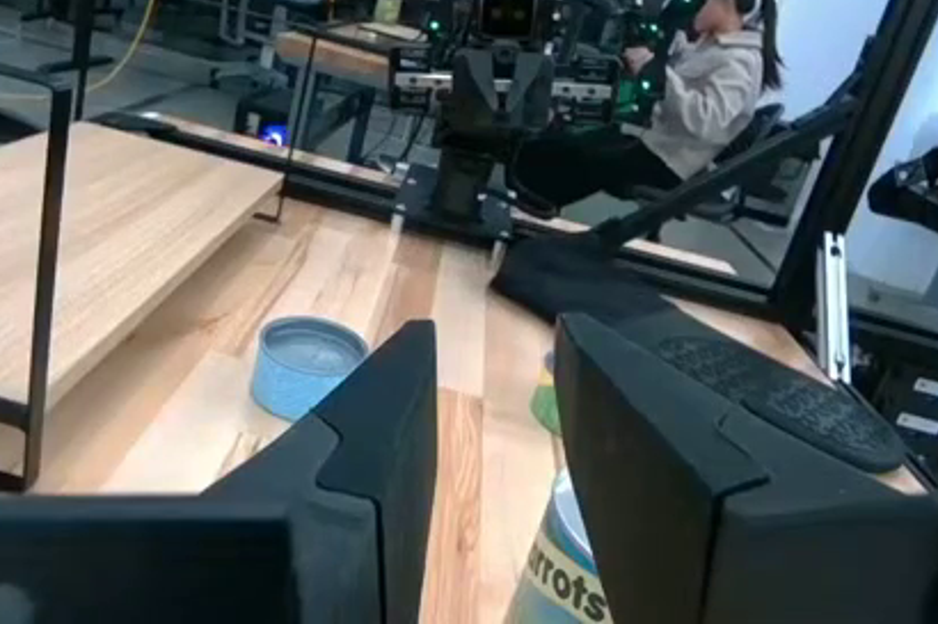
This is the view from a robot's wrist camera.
would 5 centimetres of forward travel leave the gripper short of the can seen at x=543, y=588
Write 1 for yes and 0 for no.
1

The can seen at x=543, y=588 is to the right of the end effector, true? Write 1 for yes and 0 for no.
1

Please report the up or down distance, in the wrist camera image, between the gripper's pointing line and the can seen at x=543, y=588.
Down: 13 centimetres

